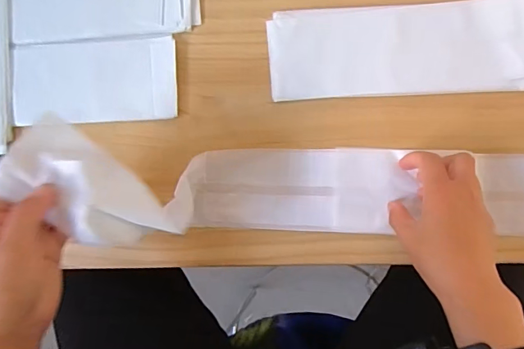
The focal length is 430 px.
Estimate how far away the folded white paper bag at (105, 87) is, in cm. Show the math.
Endpoints: (12, 87), (177, 77)
True size ≈ 16.2 cm
Size in pixels = sqrt((177 - 12)^2 + (87 - 77)^2) = 165 px
Distance from the camera = focal length * true size / size in pixels = 430 * 16.2 / 165 = 42.2 cm
